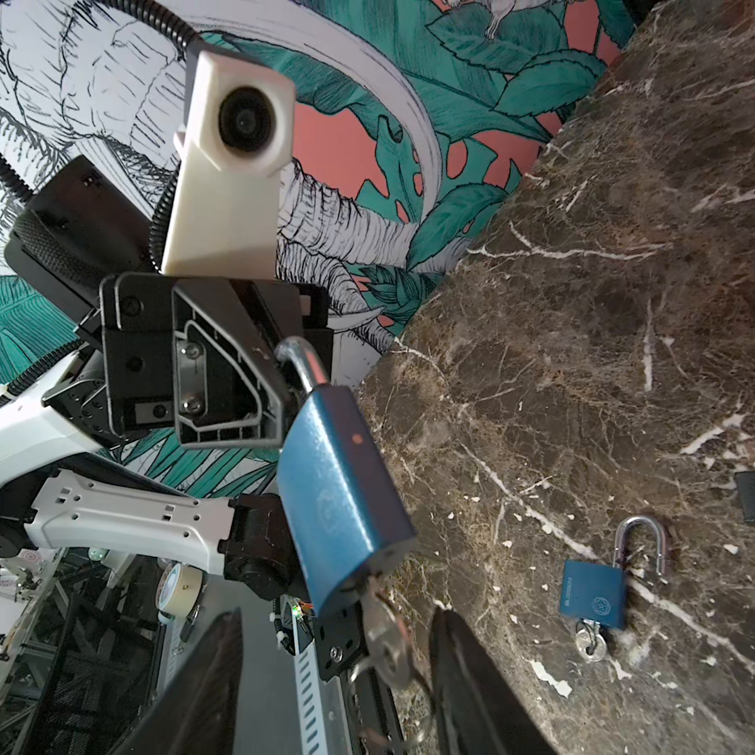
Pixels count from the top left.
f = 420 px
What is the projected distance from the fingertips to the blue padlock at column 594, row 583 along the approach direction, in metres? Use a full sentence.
The remaining forward travel before the fingers are even with the blue padlock at column 594, row 583 is 0.135 m.
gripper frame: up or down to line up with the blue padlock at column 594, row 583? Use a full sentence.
For pointing at the blue padlock at column 594, row 583, the required vertical shift in gripper coordinates is down.
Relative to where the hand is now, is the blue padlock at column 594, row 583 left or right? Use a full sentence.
Measured against the claw, the blue padlock at column 594, row 583 lies right.
